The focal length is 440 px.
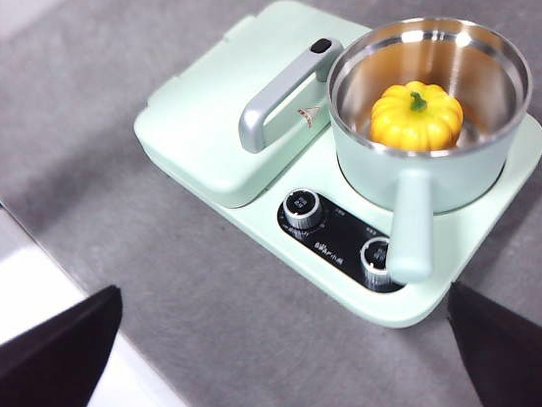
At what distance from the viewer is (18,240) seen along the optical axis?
533 millimetres

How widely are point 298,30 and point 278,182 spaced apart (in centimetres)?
18.7

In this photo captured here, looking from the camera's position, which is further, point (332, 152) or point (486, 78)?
point (332, 152)

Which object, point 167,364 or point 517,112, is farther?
point 167,364

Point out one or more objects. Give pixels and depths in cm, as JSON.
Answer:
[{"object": "dark grey table", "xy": [158, 282], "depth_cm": 46.5}, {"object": "open pot", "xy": [432, 116], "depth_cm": 36.9}]

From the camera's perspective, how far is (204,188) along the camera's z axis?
0.42 meters

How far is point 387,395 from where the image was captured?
36.4 centimetres

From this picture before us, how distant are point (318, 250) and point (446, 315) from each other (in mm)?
126

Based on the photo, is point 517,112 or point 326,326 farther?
point 326,326

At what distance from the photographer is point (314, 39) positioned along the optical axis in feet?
1.57

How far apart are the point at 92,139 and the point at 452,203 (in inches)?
18.27

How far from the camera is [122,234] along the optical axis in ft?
1.66

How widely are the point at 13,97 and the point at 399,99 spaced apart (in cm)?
59.2

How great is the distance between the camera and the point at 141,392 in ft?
1.33

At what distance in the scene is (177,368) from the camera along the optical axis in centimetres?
41.3

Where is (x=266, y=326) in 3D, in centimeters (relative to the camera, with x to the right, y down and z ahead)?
(-0.4, 11.4, 41.6)

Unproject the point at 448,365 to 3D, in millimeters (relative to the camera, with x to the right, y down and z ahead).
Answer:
(147, 134, 366)

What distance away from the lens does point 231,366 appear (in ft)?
1.32
